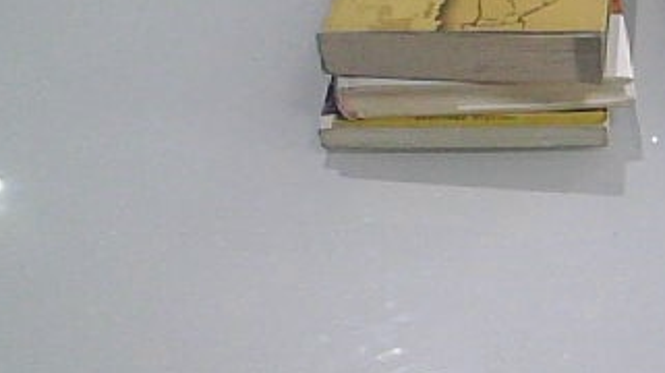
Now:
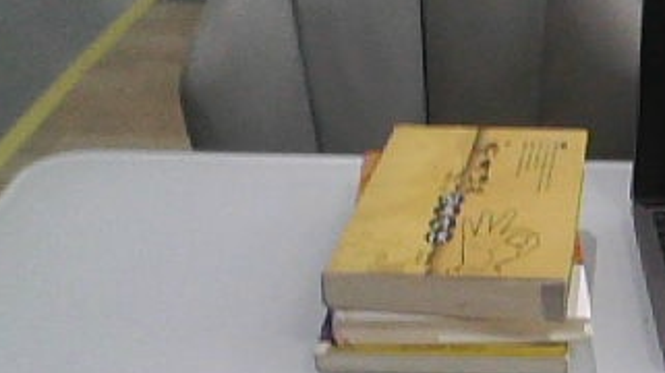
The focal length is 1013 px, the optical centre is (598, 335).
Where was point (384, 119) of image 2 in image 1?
out of view
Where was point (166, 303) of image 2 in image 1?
[154, 77]
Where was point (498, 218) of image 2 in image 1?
out of view
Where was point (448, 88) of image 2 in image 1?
out of view
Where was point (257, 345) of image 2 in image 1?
[258, 121]
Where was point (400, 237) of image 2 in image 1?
out of view
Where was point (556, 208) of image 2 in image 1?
out of view
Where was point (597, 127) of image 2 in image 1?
out of view
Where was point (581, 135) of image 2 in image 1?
out of view
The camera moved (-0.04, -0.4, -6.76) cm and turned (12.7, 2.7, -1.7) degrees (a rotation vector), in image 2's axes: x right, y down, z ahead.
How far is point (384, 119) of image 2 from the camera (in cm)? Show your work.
Same point in image 1: out of view, so can't triangulate
Depth by eye ~ 110.9 cm
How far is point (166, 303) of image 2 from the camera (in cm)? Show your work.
Same point in image 1: (154, 77)
Lens distortion: small
With the camera's turn undone = (154, 77) rotated by (-12.7, -2.7, 1.7) degrees = (116, 290)
Shift in x = 116 - 166 = -50 px
Pixels from centre = 116 - 598 = -482 px
Depth = (focal length * move right - pixels from centre * move ahead) / shift = (1013 * (-0.04) - (-482) * (-6.76)) / (-50) = (-40.52 - 3258.32) / (-50) = -3298.84 / (-50) = 66.0 cm
